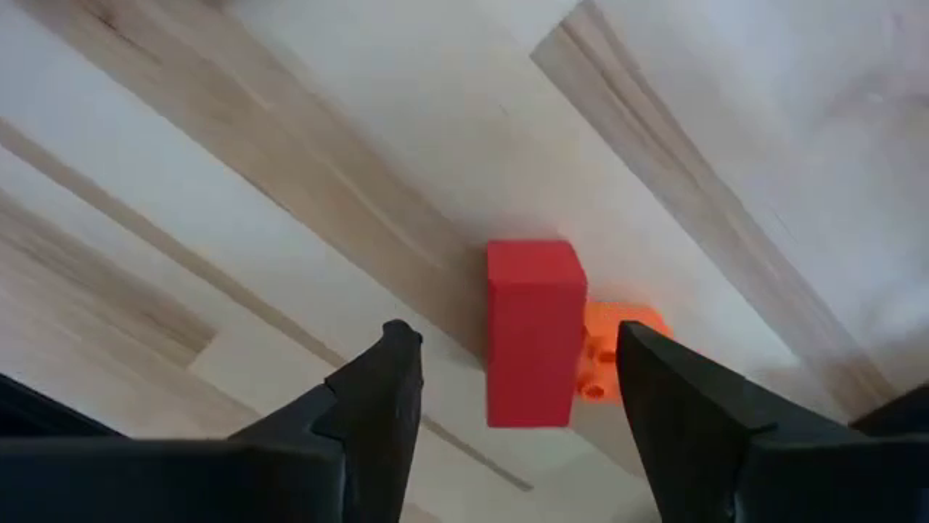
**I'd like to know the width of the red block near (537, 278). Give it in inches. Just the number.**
1.1

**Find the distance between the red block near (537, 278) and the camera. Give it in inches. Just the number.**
5.5

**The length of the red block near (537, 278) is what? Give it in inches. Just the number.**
2.5

